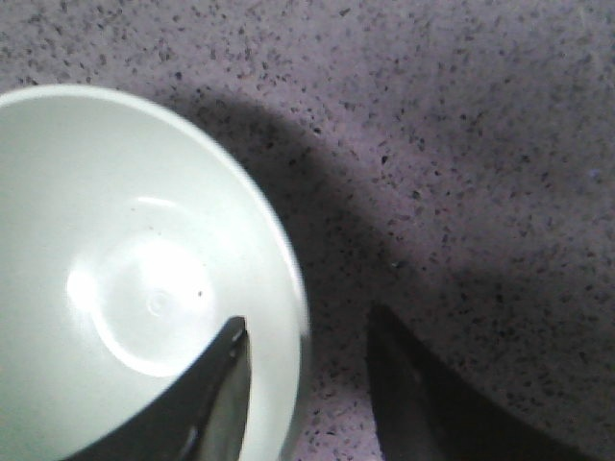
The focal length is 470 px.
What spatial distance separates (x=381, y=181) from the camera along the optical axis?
0.167 meters

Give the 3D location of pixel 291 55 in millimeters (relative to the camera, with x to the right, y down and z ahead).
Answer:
(-5, -59, 171)

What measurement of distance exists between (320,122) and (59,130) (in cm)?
8.4

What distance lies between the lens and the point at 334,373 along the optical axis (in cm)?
17.0

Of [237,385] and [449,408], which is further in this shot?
[237,385]

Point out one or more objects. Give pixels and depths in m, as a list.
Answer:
- green bowl [114, 279]: 0.179 m

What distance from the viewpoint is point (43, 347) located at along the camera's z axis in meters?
0.173

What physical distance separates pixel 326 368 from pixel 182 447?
0.112 m

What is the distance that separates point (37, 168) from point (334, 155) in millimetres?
98

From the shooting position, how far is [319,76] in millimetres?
170

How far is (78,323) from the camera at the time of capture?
0.179 metres

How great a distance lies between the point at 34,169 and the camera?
0.503ft

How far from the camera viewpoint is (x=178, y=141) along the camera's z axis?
0.134 m

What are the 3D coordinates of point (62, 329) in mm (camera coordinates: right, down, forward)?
(-90, 41, 177)

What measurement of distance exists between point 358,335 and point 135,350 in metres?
0.084

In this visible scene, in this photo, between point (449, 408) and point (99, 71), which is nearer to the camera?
point (449, 408)

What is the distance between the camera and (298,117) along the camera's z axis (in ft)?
0.562

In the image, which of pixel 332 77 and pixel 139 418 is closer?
pixel 139 418
